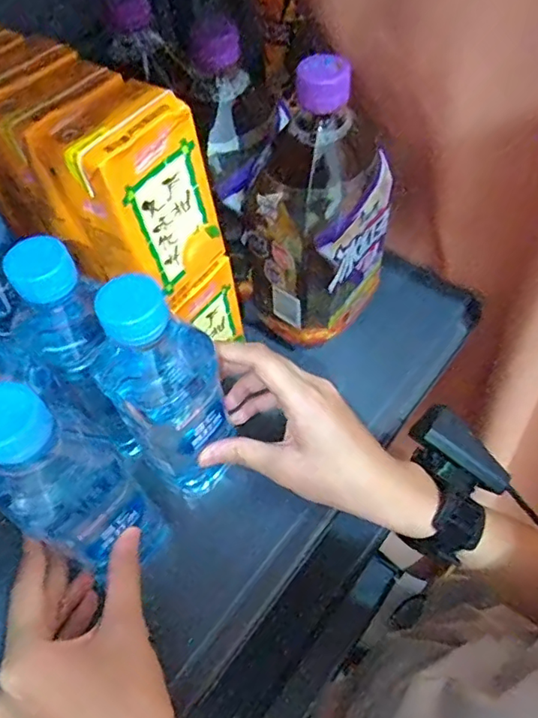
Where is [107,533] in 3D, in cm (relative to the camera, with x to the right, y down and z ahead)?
(-8.9, 9.6, 30.1)

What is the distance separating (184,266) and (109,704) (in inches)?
9.16

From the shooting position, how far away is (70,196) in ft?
0.959

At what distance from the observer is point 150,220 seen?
0.296 meters

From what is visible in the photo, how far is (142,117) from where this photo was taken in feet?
0.890

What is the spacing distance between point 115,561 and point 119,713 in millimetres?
73

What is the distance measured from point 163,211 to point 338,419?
0.511 feet

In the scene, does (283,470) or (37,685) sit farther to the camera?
(283,470)

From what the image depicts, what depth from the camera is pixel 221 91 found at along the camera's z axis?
1.168 ft

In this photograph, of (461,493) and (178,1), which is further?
(178,1)

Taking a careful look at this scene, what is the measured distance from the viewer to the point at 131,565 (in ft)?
0.985

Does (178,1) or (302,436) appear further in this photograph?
(178,1)

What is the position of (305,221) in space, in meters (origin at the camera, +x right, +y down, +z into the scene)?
(0.023, -0.084, 0.339)

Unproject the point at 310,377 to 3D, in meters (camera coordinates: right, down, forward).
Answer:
(0.026, 0.012, 0.339)

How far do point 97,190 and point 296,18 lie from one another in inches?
12.43

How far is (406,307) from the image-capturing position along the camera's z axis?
0.477 meters

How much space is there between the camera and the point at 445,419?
0.376 m

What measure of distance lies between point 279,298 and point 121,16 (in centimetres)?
22.2

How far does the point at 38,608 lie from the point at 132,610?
0.150 feet

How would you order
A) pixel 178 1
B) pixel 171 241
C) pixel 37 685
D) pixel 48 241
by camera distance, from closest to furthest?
pixel 37 685
pixel 48 241
pixel 171 241
pixel 178 1

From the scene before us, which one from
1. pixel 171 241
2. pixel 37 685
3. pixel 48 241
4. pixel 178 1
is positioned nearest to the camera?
pixel 37 685

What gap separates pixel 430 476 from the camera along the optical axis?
35.5 centimetres

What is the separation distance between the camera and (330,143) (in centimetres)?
32.0
